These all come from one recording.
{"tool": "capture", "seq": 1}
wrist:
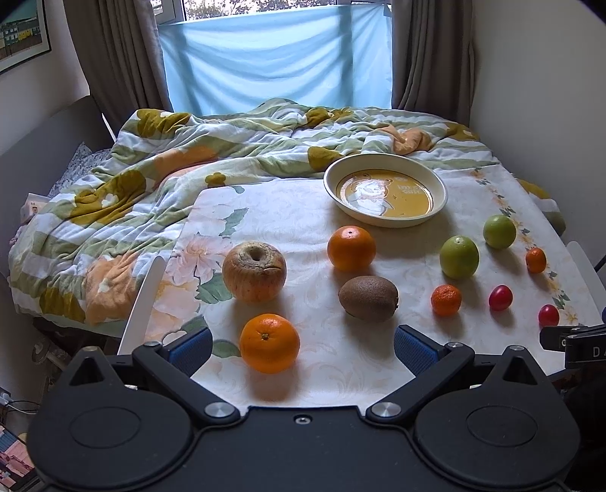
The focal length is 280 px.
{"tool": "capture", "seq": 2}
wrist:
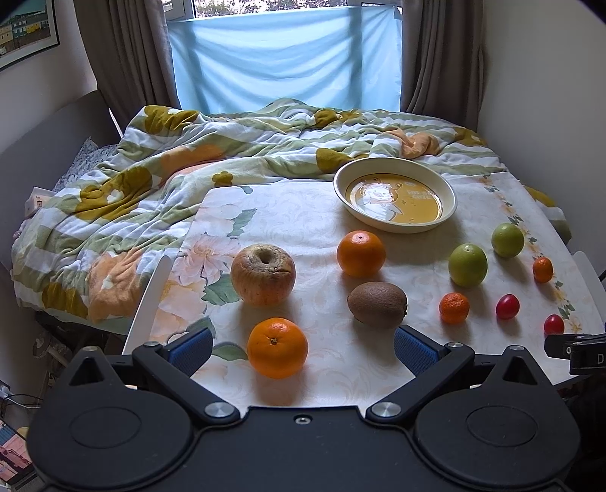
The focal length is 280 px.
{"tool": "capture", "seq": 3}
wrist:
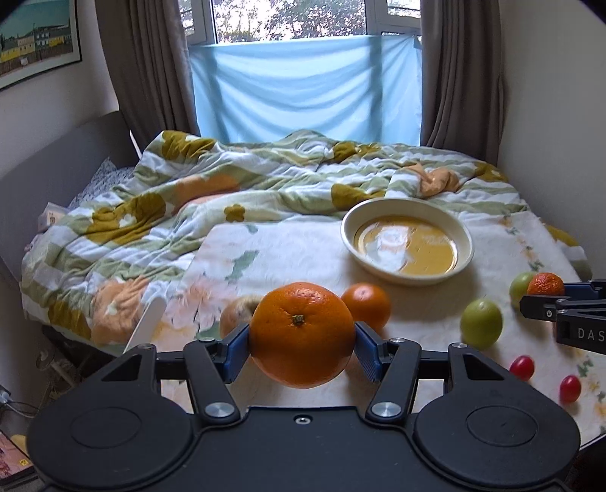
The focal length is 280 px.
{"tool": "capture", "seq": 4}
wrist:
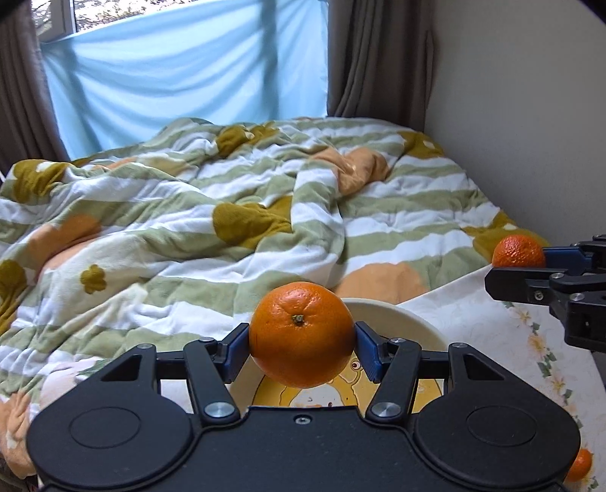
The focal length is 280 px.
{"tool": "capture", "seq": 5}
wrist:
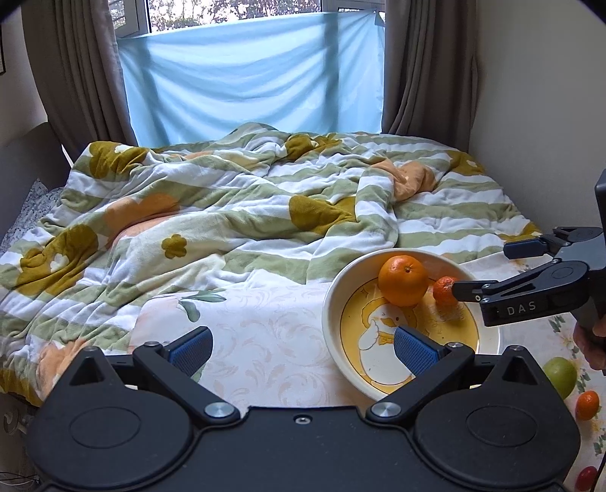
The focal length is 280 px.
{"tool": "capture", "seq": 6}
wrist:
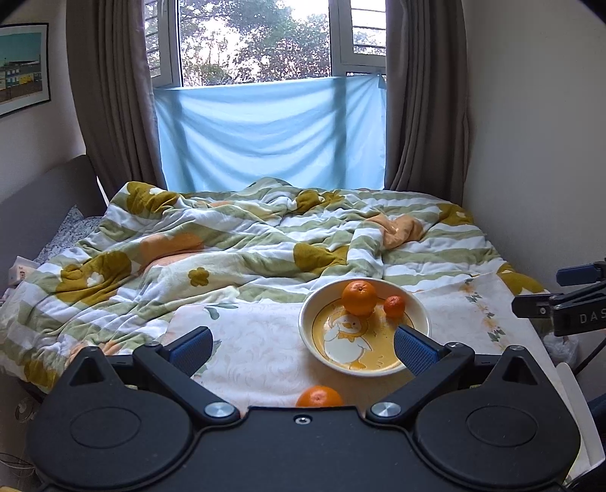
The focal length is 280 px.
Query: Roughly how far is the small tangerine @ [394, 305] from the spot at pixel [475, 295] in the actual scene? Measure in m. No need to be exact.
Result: about 0.19 meters
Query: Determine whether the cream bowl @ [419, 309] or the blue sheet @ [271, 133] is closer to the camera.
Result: the cream bowl
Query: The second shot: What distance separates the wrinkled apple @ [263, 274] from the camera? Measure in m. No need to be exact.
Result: about 0.27 meters
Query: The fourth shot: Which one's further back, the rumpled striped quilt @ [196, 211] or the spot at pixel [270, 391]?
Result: the rumpled striped quilt @ [196, 211]
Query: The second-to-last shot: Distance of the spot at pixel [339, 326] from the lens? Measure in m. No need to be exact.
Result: about 0.28 meters
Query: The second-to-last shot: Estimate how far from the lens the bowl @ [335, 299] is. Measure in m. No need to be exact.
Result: about 0.29 meters
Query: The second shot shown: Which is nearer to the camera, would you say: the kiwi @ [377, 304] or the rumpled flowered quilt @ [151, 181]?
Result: the kiwi
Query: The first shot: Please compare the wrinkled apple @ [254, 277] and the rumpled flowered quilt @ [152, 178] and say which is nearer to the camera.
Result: the wrinkled apple
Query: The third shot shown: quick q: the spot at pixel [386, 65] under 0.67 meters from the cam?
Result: no
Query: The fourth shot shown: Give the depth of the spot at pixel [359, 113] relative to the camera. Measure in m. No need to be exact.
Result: about 1.13 meters
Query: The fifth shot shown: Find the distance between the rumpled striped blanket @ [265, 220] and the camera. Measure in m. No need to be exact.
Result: about 0.68 meters
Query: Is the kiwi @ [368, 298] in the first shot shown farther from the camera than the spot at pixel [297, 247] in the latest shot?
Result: no
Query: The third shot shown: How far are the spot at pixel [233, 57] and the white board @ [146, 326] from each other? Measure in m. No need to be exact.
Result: about 1.53 meters
